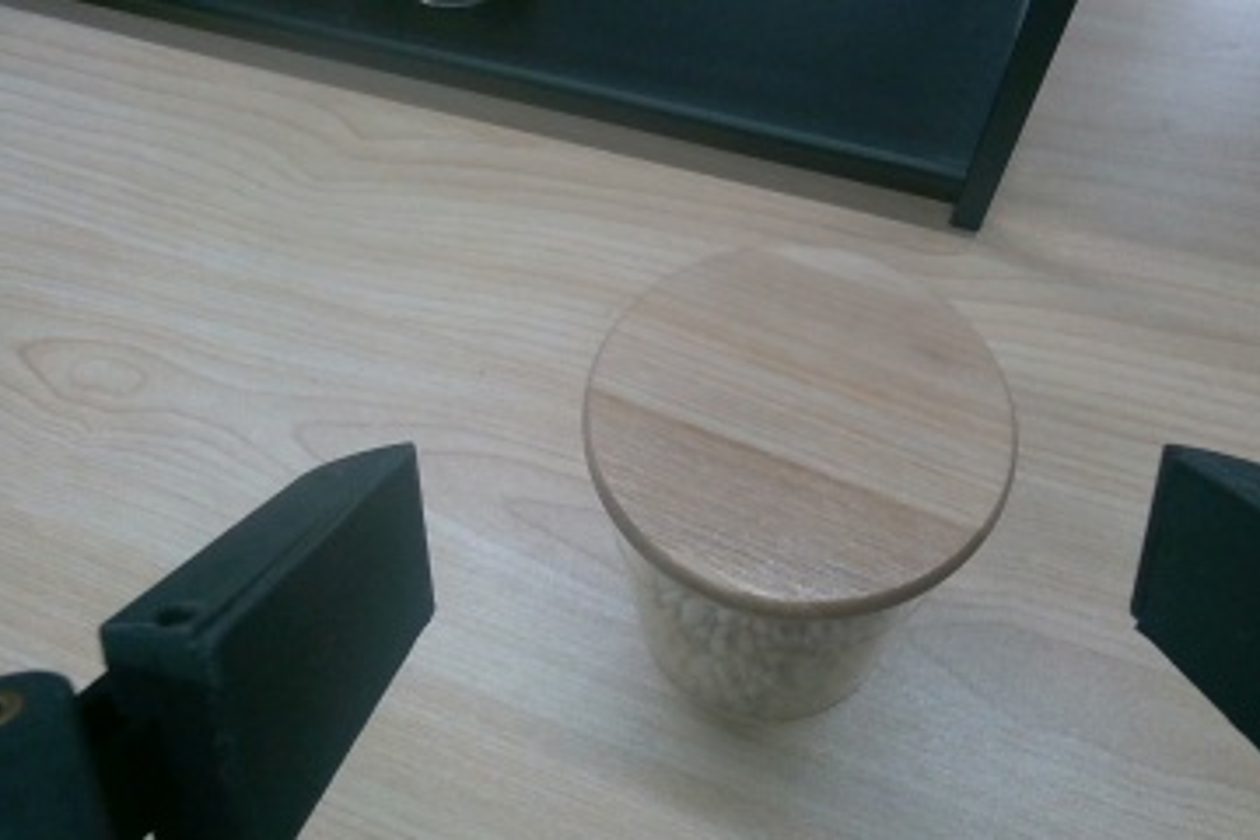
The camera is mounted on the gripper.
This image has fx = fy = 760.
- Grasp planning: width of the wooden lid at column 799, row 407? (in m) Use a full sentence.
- The width of the wooden lid at column 799, row 407 is 0.064 metres.
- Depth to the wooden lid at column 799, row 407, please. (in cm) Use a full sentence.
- The wooden lid at column 799, row 407 sits 11.8 centimetres from the camera.
